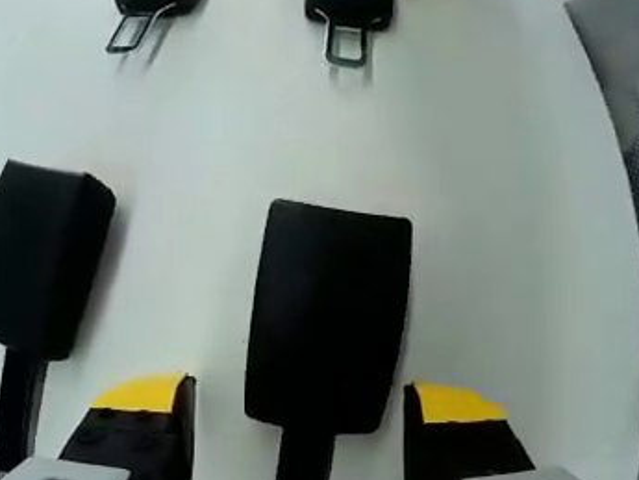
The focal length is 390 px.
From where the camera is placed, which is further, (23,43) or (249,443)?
(23,43)

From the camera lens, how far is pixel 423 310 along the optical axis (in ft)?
0.486

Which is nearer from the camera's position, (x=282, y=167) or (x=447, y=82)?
(x=282, y=167)

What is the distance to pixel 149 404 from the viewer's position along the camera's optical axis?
3.50 inches

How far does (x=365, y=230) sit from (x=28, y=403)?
150 mm

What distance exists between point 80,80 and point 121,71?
0.080 ft

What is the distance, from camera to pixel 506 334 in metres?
0.147

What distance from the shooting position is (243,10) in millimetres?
188

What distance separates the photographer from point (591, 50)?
22.9 centimetres

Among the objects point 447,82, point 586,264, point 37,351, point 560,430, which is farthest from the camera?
point 447,82

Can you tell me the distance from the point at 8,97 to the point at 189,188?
13.5 centimetres

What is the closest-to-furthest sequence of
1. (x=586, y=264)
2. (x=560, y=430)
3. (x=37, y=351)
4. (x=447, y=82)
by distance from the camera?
(x=37, y=351)
(x=560, y=430)
(x=586, y=264)
(x=447, y=82)

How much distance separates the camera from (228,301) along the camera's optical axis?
5.60 inches

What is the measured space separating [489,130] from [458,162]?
0.029m

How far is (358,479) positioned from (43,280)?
0.134 meters

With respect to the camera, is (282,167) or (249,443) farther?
(282,167)

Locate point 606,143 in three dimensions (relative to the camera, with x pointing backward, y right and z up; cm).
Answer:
(-18.4, 17.4, 5.1)

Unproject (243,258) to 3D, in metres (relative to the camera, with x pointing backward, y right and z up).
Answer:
(-0.147, -0.029, -0.007)

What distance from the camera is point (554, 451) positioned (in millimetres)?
133

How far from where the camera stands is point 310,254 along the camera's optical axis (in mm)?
120

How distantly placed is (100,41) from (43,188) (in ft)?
0.367

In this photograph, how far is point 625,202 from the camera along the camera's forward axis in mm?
173

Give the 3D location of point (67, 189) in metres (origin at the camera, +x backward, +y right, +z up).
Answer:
(-0.119, -0.090, 0.016)
